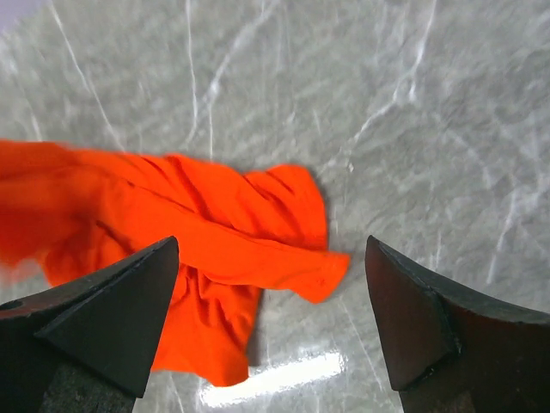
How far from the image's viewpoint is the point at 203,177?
355 millimetres

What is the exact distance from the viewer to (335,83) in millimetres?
347

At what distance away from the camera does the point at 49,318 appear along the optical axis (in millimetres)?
69

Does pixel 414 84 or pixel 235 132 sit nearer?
pixel 414 84

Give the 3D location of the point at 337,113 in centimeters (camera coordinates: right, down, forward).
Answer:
(5.6, -9.3, 34.3)

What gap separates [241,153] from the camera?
0.370 metres

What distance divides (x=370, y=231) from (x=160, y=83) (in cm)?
30.7

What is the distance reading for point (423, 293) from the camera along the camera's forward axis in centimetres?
8.7

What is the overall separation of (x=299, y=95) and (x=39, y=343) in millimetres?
332

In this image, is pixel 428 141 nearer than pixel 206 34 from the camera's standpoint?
Yes

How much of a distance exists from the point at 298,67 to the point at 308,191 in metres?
0.140

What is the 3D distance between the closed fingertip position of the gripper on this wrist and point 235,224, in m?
0.187

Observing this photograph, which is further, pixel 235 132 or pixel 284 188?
pixel 235 132

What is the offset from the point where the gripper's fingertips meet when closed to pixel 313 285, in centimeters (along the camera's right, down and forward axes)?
(3.3, 5.3, 15.3)

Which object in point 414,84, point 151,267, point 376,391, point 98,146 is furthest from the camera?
point 98,146

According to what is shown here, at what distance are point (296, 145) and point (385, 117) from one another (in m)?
0.092

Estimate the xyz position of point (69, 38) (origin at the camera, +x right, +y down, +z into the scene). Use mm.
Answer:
(-301, -236, 473)

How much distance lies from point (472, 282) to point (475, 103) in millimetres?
160

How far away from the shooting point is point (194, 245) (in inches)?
13.23

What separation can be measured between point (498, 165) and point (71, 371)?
33.0cm

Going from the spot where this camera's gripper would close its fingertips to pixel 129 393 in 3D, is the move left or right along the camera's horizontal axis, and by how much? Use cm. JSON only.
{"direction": "left", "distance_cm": 4.2}

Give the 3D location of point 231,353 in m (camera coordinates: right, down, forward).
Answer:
(-0.047, 0.137, 0.312)

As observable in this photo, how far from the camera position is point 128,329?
10.2 cm

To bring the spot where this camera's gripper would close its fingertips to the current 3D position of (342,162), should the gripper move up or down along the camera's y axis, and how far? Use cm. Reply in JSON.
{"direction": "up", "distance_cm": 6.1}

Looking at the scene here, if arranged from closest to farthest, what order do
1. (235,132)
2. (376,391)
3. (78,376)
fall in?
(78,376), (376,391), (235,132)

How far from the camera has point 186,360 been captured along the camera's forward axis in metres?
0.334

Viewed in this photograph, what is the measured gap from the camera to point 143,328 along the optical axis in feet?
0.372
